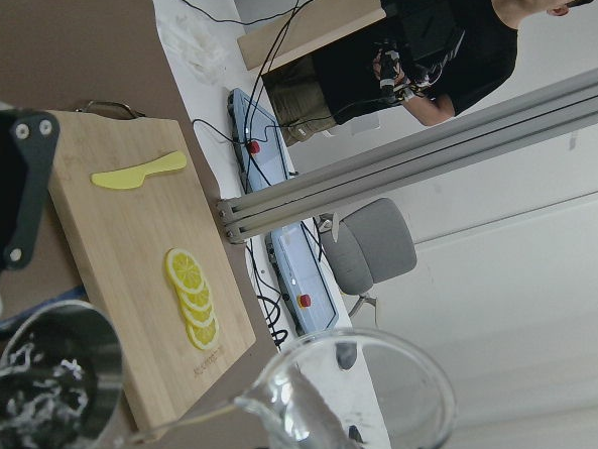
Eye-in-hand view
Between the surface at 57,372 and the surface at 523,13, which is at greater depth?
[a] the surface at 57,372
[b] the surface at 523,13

[b] the surface at 523,13

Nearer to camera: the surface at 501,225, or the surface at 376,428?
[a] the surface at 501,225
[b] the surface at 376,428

[b] the surface at 376,428

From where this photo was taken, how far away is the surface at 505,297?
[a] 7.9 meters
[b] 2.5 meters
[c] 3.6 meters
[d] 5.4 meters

[b] 2.5 meters

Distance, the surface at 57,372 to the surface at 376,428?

0.1 meters.

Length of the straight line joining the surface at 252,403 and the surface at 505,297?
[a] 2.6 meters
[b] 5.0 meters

[a] 2.6 meters

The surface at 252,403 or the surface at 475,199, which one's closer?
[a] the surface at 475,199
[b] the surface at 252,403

[b] the surface at 252,403

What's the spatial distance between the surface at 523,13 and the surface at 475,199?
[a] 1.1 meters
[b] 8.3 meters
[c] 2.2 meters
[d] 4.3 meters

[a] 1.1 meters

